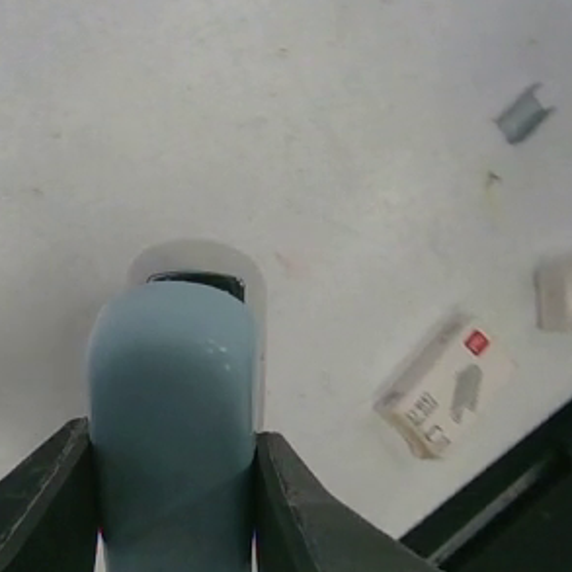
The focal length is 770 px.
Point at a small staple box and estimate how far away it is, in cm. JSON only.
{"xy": [436, 395], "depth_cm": 30.0}
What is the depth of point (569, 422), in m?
0.35
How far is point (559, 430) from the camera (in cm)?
35.0
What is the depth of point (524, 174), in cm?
32.4
